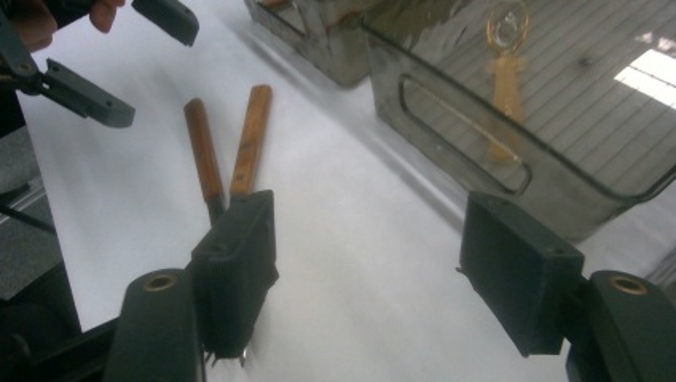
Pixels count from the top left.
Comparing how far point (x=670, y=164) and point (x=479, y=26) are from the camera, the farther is point (x=479, y=26).
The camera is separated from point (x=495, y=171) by 21.3 cm.
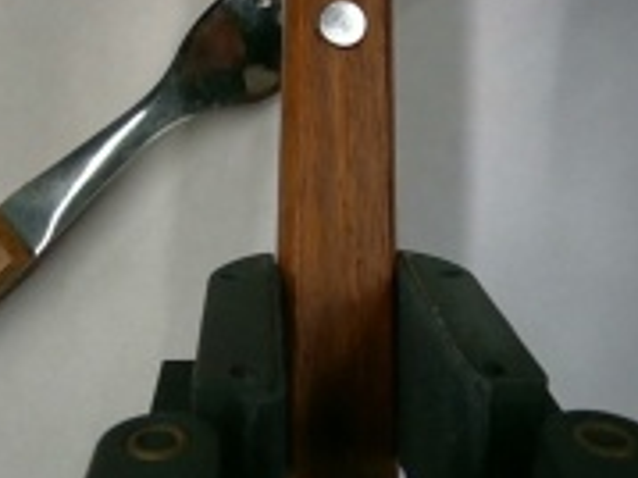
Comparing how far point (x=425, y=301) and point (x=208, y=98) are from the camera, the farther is point (x=208, y=98).
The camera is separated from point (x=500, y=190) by 14.6 cm.
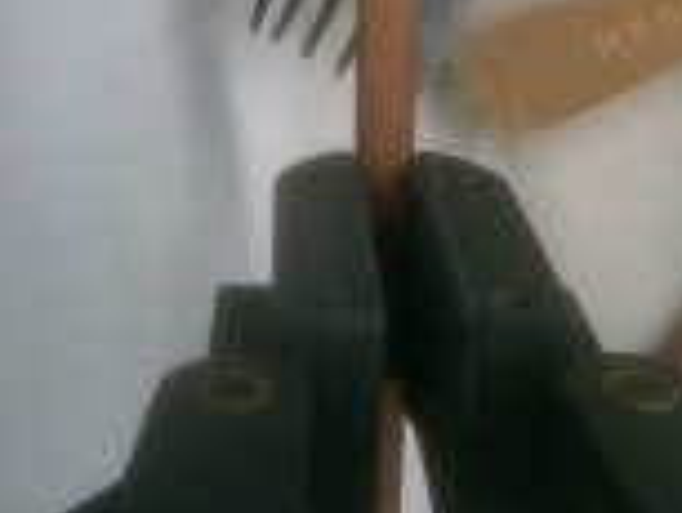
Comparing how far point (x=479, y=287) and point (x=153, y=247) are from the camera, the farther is point (x=153, y=247).
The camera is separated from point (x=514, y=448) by 7.5 cm.
